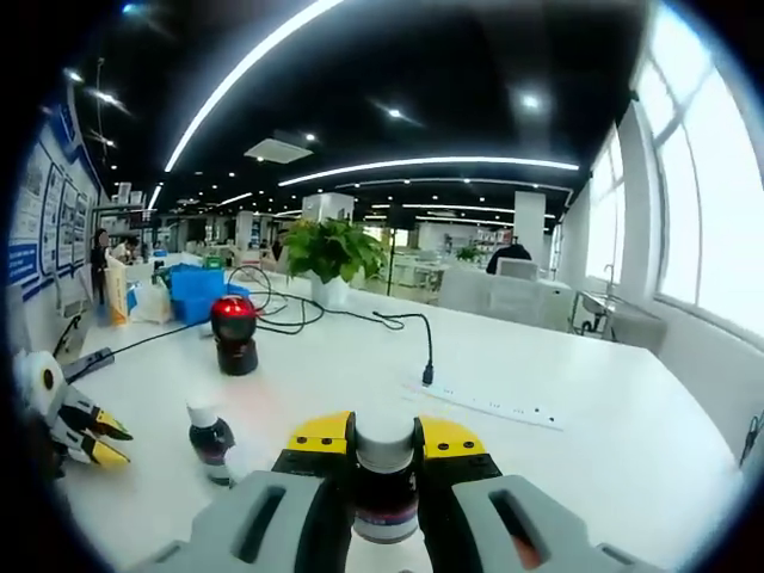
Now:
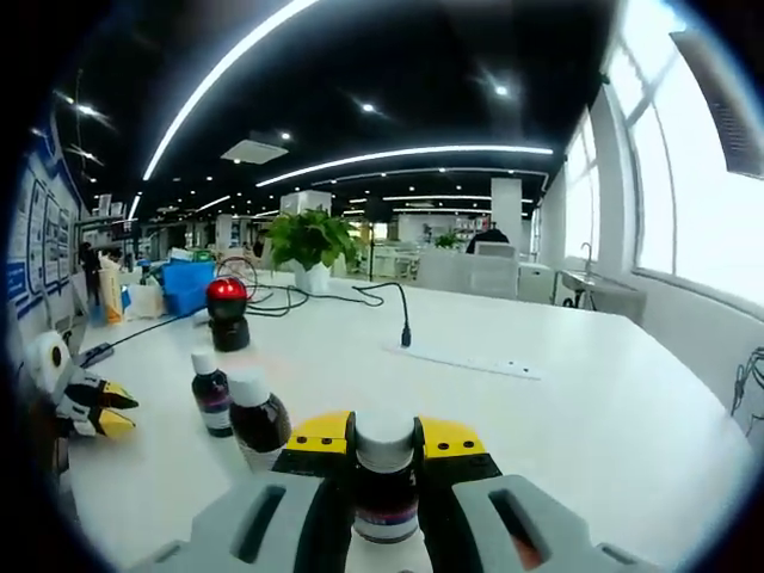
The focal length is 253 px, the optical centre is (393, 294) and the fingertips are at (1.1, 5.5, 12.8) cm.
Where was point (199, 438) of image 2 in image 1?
[198, 482]
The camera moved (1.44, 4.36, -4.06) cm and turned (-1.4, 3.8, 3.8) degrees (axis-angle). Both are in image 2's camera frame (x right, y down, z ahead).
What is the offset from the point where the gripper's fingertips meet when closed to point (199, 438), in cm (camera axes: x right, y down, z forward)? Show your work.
In image 1: (198, 482)
Lens distortion: too large to triangulate
Depth ≈ 18.4 cm
Right of the camera ≈ -21.7 cm
Down from the camera ≈ 16.2 cm
From the fingertips = (right, down, depth) − fingertips = (-21.7, 16.2, 18.4) − (1.1, 5.5, 12.8) = (-22.8, 10.7, 5.6) cm
Between the fingers? no
